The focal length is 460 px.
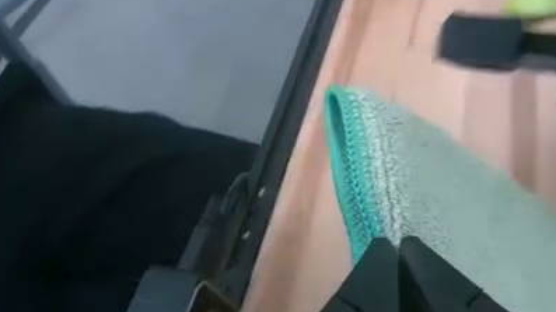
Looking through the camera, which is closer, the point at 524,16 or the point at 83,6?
the point at 524,16

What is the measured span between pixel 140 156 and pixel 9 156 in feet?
0.539

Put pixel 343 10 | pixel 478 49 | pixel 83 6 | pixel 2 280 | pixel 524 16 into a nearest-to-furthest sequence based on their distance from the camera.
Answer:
pixel 478 49 → pixel 524 16 → pixel 343 10 → pixel 2 280 → pixel 83 6

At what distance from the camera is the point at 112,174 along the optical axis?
23.43 inches

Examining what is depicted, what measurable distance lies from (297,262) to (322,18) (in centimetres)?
18.5

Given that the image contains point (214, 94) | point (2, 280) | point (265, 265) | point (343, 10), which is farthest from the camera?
point (214, 94)

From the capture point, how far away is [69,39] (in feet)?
5.478

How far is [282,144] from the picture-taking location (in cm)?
27.7

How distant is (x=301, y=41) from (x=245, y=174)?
0.112 meters

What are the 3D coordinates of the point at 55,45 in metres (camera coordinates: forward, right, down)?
(1.669, -0.742, -0.371)

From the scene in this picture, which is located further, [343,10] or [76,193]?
[76,193]

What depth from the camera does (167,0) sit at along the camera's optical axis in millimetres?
1693

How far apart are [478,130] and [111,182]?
18.29 inches

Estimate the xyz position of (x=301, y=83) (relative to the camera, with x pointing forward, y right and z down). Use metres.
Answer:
(0.302, 0.017, -0.048)

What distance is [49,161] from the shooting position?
616 millimetres

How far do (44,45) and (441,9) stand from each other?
1.657 m

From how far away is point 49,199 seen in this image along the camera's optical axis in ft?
1.930

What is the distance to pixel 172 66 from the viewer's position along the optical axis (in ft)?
4.908

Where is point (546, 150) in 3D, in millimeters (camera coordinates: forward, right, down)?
(237, 152, -3)

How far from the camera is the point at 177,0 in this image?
1678 millimetres

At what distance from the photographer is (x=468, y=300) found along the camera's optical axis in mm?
68

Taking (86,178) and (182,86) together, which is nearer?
(86,178)

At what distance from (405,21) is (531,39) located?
15.3cm
